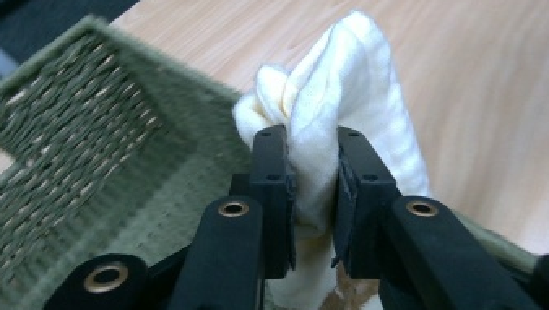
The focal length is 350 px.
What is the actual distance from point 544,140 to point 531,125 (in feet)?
0.05

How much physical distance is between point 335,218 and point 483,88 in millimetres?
282

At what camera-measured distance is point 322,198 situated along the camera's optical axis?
95 mm

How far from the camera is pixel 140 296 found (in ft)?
0.19

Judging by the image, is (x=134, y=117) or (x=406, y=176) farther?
(x=134, y=117)

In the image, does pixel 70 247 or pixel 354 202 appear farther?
pixel 70 247

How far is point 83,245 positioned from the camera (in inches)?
9.96

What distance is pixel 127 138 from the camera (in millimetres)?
274

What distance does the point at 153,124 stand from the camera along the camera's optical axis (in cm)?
28.8

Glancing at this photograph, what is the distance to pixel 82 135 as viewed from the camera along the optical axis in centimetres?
23.7

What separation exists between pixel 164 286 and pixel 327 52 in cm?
8.1

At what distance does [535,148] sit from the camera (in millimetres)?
277

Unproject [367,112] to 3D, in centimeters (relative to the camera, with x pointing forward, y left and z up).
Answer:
(13.1, -3.5, 1.6)

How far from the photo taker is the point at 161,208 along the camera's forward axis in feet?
0.87

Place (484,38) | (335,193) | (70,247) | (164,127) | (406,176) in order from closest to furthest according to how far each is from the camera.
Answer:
1. (335,193)
2. (406,176)
3. (70,247)
4. (164,127)
5. (484,38)

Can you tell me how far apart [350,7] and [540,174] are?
0.777 feet

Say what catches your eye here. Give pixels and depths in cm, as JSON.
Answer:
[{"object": "cloth", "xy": [351, 70], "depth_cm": 11.2}]

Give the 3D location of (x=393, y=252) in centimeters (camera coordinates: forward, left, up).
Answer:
(7.4, -2.5, -2.1)
